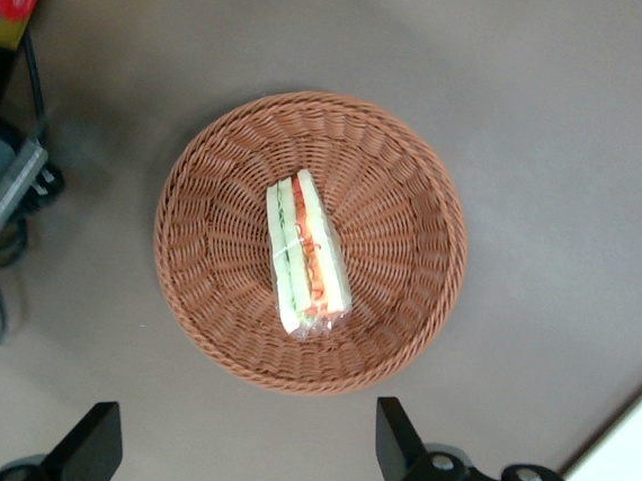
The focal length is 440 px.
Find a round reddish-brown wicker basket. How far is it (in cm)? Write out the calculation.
Location: (385, 188)
Endpoints: (154, 243), (465, 243)
Size in pixels = 465 - 154 = 311 px
True size ≈ 29.0 cm
Depth = focal length · true size / size in pixels = 440 · 29.0 / 311 = 41.0 cm
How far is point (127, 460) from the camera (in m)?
0.551
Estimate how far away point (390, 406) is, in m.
0.140
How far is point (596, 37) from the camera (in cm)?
40.1
